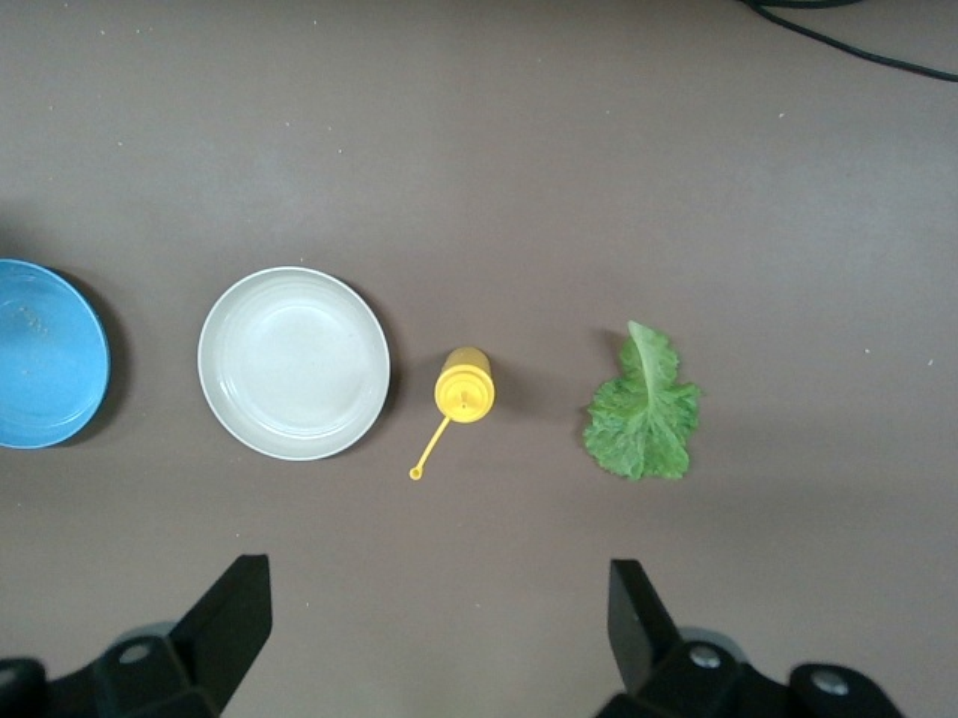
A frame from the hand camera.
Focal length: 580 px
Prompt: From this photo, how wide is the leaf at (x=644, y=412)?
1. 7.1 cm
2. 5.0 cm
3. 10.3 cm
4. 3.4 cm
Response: 3

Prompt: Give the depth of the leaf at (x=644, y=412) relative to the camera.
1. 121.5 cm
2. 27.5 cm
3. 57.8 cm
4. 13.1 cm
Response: 3

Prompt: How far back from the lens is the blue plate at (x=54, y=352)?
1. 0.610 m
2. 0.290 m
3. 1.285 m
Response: 1

